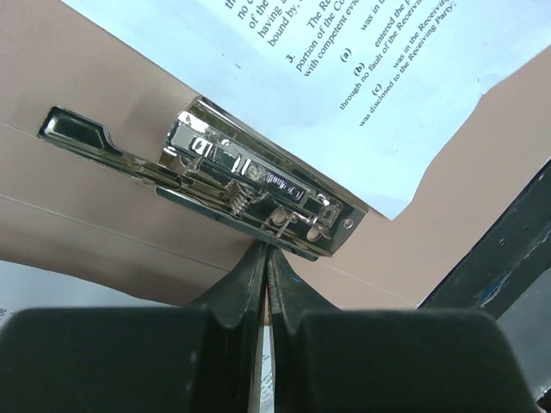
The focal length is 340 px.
- What distance separates the surface at column 337, row 225 from the camera? Reply in plain English.
- Measured from the camera, the surface at column 337, row 225 is 15.8cm away.
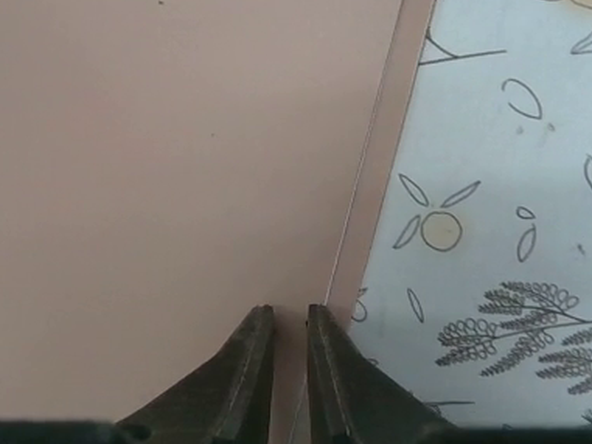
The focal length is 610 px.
- What distance separates the surface at column 452, row 250 from the camera? Reply in plain English.
- Measured from the camera, the surface at column 452, row 250 is 13.9cm away.
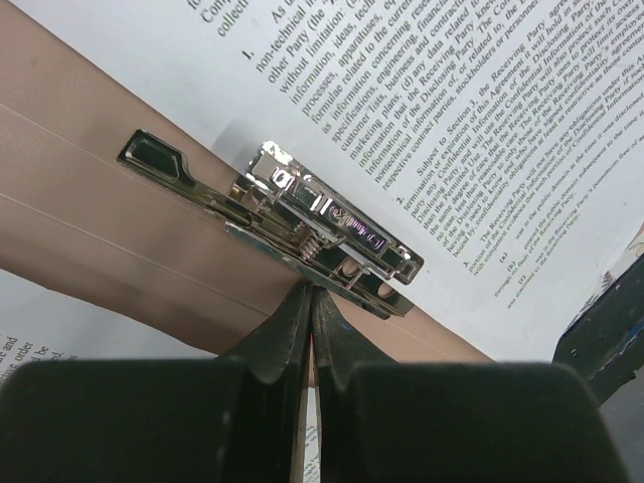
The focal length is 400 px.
- What distance separates the surface at column 475, row 297 from the camera? Reply in plain English.
- Measured from the camera, the surface at column 475, row 297 is 19.2cm away.
